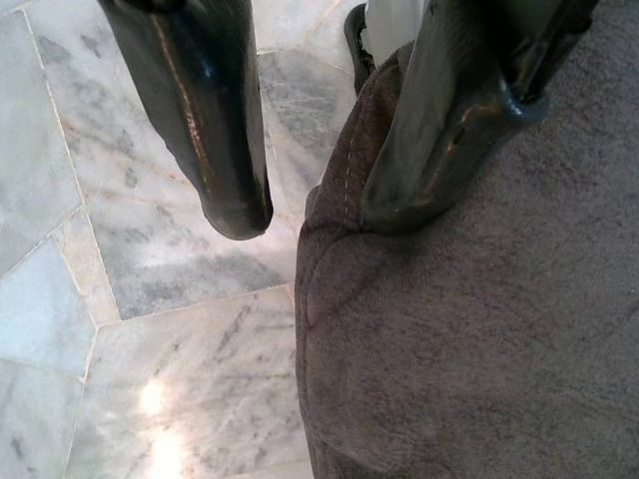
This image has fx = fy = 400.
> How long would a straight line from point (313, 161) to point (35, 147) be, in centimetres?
The straight-line distance between point (313, 161) and point (35, 147) is 43.3 cm.
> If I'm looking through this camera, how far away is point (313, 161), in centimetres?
The estimated depth of point (313, 161) from the camera is 61.5 cm.
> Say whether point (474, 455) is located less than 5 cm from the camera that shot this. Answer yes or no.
no
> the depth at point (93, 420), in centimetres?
Along the camera's viewing axis, point (93, 420) is 68.3 cm out.
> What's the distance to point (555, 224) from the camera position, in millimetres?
In camera coordinates, point (555, 224) has a depth of 84 mm.
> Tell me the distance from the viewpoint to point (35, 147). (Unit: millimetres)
Along the camera's viewing axis, point (35, 147) is 609 mm out.
